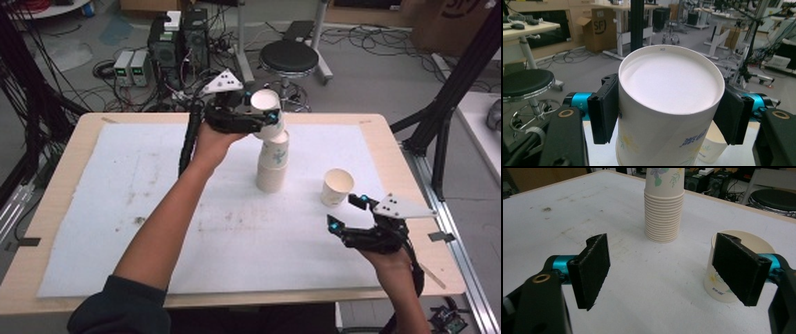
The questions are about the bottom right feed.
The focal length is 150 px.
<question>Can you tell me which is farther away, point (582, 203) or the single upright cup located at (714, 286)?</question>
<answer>point (582, 203)</answer>
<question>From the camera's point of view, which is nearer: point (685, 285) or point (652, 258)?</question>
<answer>point (685, 285)</answer>
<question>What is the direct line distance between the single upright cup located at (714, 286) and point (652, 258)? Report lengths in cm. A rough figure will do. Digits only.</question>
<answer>12</answer>
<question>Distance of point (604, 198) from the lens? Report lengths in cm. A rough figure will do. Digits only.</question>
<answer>46</answer>
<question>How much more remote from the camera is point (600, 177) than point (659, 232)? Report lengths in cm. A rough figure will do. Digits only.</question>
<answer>32</answer>
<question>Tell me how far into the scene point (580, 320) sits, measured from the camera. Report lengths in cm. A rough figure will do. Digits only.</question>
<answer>19</answer>
